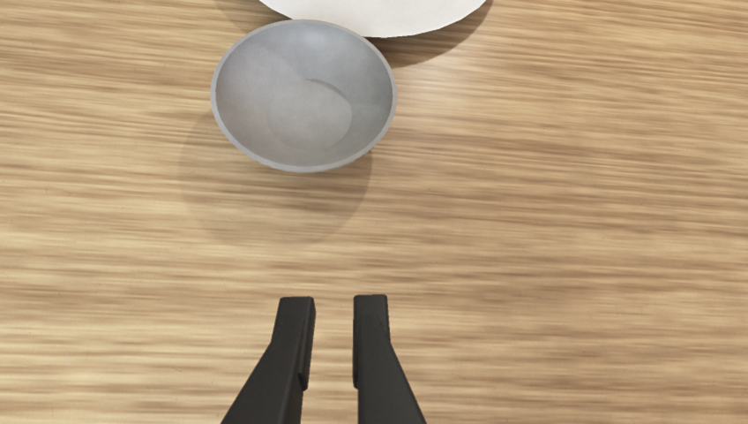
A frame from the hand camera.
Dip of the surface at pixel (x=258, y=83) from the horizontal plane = 36 deg
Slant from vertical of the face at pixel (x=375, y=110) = 48 deg
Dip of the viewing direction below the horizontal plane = 69 deg
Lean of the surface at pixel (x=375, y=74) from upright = 39 deg
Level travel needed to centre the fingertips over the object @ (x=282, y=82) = 15 cm
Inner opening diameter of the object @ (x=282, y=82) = 12 cm
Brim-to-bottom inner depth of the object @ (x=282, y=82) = 3 cm
